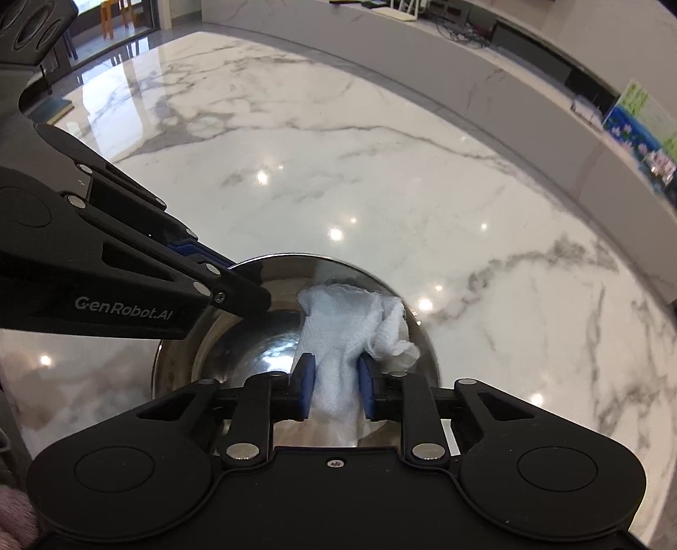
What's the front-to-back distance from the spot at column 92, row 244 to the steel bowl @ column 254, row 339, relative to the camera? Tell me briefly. 0.100 m farther.
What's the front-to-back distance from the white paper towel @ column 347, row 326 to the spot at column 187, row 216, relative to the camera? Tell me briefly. 0.111 m farther.
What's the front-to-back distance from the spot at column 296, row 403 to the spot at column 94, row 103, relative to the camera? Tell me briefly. 0.241 m farther.
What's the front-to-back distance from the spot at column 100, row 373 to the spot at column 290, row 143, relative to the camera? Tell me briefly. 0.129 m farther.
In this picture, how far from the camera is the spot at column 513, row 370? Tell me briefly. 0.212 m from the camera.
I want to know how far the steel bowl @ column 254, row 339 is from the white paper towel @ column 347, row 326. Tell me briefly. 0.057 m
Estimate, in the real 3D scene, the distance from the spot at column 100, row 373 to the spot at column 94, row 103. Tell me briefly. ~0.449 m
